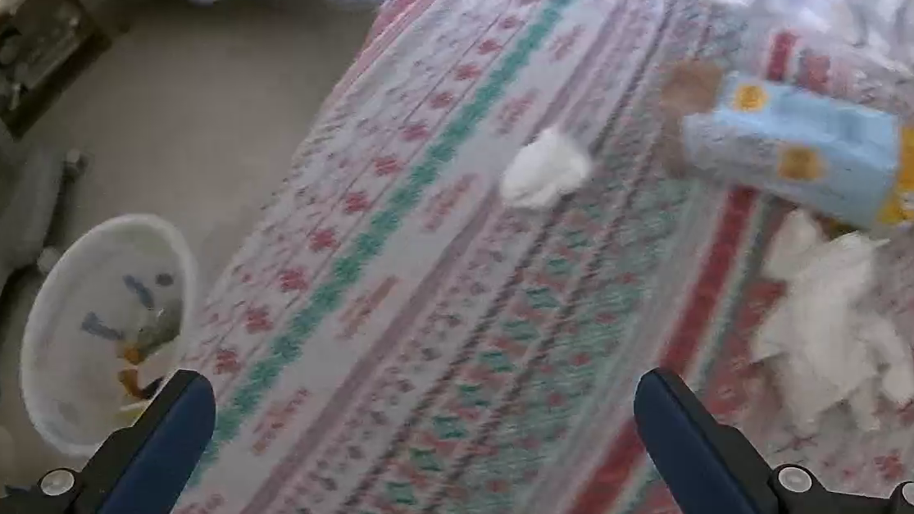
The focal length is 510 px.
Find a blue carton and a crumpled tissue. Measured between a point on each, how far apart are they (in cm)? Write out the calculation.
Blue carton: at (793, 146), depth ≈ 17.0 cm
Crumpled tissue: at (544, 166), depth ≈ 23.8 cm
Offset in the image plane ≈ 9.7 cm
Depth offset = 23.8 − 17.0 = 6.8 cm
Distance = √(offset in the image plane² + depth offset²) = √(9.7² + 6.8²) = 11.8 cm
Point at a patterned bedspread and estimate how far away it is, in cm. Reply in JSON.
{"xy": [424, 351], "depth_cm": 22.3}
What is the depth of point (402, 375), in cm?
21.8
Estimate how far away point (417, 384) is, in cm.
21.5
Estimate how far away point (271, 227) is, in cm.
28.5
